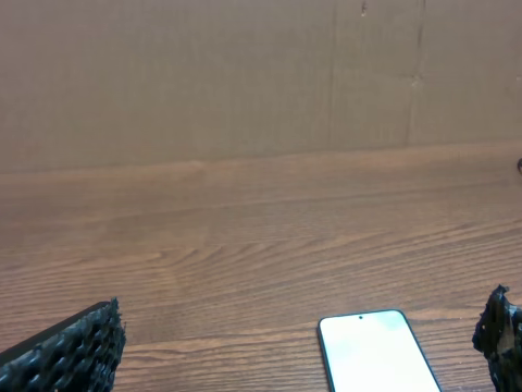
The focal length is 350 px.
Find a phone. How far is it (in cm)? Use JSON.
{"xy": [375, 360], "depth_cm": 26.4}
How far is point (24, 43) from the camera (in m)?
0.493
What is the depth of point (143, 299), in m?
0.331
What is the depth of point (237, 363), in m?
0.273
